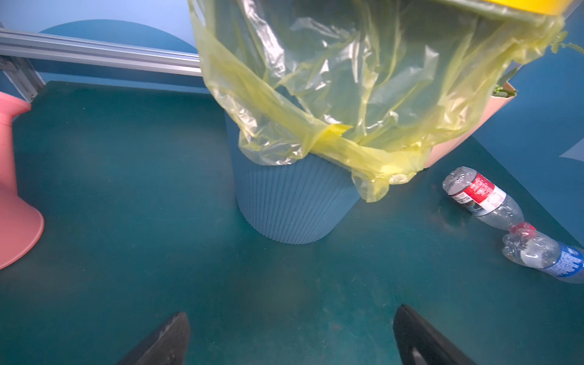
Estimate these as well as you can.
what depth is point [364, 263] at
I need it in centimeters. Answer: It's about 32.9 centimeters away.
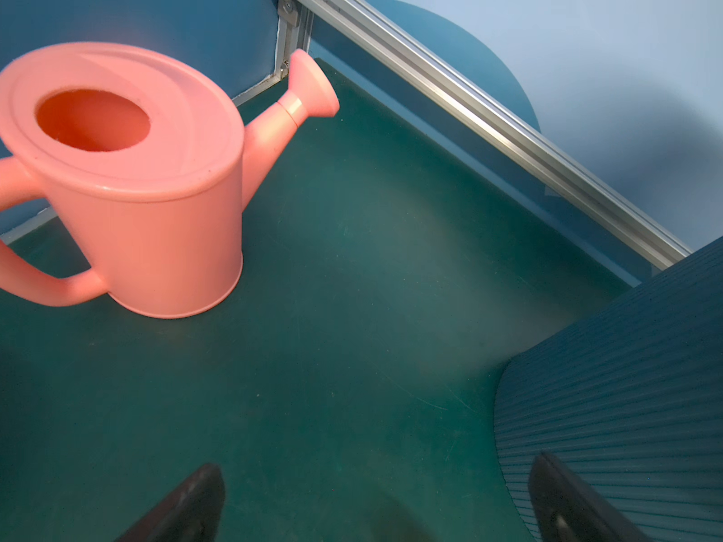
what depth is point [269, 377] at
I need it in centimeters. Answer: It's about 22.0 centimeters away.
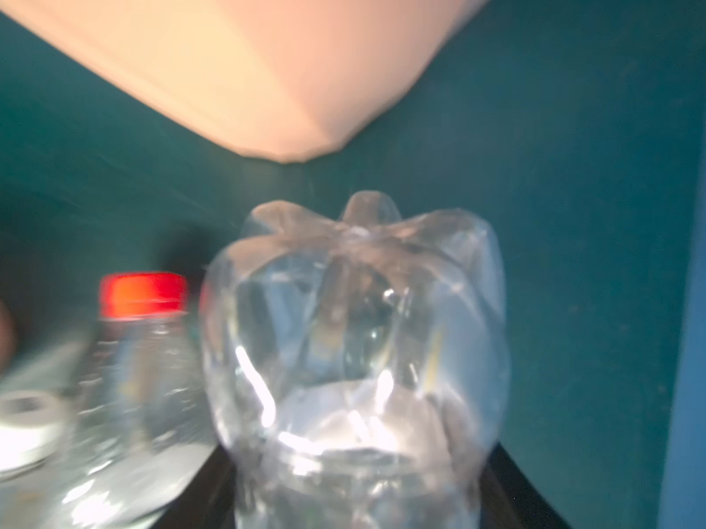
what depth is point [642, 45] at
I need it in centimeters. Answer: It's about 20.5 centimeters away.
